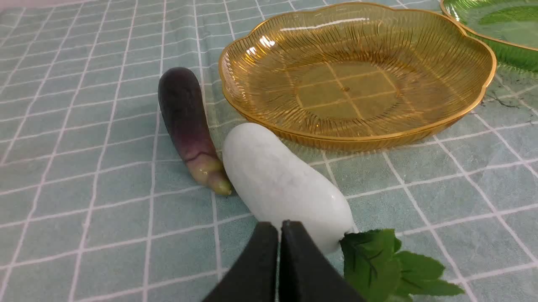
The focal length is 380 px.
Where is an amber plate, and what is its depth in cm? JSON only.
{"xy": [378, 140], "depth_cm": 27.6}
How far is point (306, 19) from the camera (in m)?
0.435
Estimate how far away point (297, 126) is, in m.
0.347
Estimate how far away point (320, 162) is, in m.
0.310
